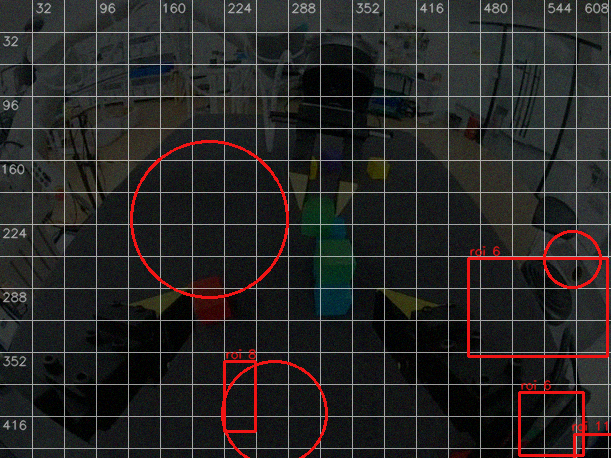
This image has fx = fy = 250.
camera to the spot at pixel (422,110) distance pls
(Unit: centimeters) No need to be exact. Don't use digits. three hundred sixty-seven centimetres
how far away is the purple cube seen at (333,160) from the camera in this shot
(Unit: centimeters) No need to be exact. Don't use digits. forty-four centimetres
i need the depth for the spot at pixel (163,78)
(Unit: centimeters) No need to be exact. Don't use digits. three hundred twenty-five centimetres
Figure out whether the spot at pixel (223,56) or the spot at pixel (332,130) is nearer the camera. the spot at pixel (332,130)
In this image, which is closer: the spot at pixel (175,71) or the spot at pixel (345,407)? the spot at pixel (345,407)
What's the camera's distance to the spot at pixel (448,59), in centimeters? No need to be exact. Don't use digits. three hundred twenty-four centimetres
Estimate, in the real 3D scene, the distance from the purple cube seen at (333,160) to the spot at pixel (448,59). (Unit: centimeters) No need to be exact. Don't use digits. four hundred eighty centimetres
